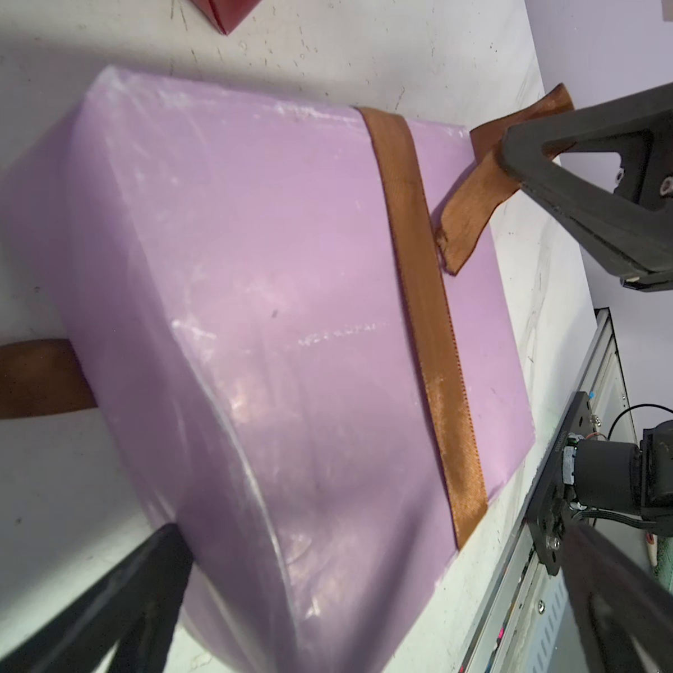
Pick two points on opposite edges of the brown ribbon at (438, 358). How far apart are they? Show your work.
True span ≈ 13.4 cm
Edges: (382, 112), (476, 525)
Apparent span = sqrt((476 - 382)^2 + (525 - 112)^2) = 424 px
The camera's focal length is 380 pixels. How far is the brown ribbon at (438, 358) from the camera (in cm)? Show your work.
Depth = focal length * true span / apparent span = 380 * 13.4 / 424 = 12.0 cm
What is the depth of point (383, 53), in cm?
24.4
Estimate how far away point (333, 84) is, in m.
0.21
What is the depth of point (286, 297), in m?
0.08
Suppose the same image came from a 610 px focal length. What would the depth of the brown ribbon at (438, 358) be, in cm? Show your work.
Depth = focal length * true span / apparent span = 610 * 13.4 / 424 = 19.3 cm
